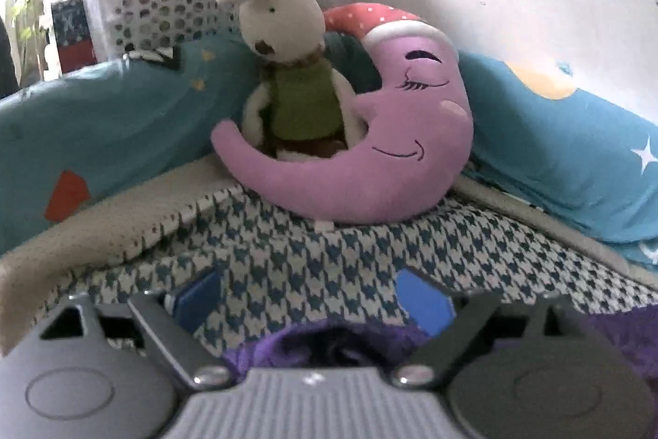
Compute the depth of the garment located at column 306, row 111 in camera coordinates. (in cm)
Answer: It's about 43.1 centimetres away.
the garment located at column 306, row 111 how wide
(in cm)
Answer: roughly 8.8 centimetres
